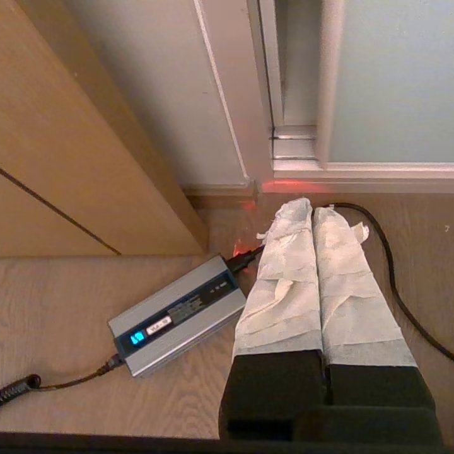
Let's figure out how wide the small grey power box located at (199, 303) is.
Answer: It measures about 10.6 centimeters.
